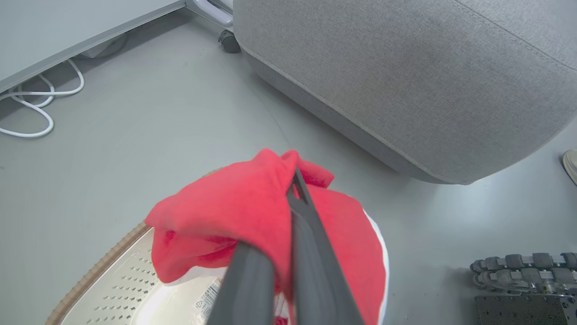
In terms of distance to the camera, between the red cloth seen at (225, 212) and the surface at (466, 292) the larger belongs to the surface at (466, 292).
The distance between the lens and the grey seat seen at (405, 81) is 29.8 cm.
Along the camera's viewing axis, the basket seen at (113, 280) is 23.0 cm out.
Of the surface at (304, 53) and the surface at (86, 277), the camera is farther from the surface at (304, 53).
